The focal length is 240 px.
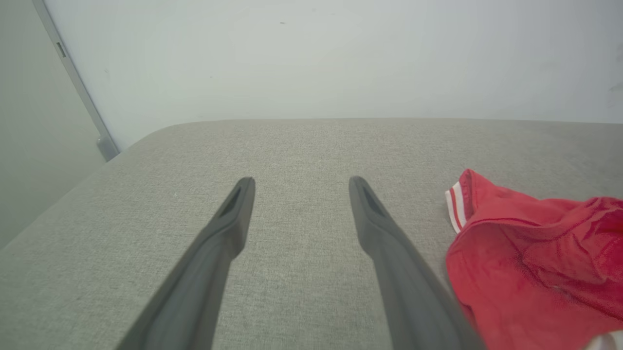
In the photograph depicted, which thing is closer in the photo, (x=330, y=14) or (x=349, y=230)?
(x=349, y=230)

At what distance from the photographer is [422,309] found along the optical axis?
0.180ft

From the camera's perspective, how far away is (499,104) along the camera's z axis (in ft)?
2.01

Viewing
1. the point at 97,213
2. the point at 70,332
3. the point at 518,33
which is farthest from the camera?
the point at 518,33

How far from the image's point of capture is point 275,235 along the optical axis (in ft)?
0.75

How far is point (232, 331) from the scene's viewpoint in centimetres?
16.7

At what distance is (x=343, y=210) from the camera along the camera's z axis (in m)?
0.25

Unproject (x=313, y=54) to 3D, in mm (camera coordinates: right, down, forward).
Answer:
(7, -283, 587)

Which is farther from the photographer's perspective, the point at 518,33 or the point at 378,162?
the point at 518,33

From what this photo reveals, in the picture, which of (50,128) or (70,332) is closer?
(70,332)

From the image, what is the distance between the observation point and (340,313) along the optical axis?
17.3 cm

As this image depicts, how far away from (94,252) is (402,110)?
2.203 ft

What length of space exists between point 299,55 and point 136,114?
548 millimetres

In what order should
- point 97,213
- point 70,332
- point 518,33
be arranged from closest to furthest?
point 70,332
point 97,213
point 518,33

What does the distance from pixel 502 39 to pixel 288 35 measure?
501 millimetres

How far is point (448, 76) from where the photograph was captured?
23.16 inches

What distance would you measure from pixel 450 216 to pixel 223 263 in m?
0.23

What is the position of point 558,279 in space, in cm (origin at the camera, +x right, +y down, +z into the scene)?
(17.3, 7.8, 15.5)

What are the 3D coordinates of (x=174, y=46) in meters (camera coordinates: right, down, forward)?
(-0.355, -0.316, 0.602)

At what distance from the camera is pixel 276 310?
0.18 meters

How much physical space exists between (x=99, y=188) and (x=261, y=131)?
252 mm

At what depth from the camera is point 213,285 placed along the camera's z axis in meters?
0.07
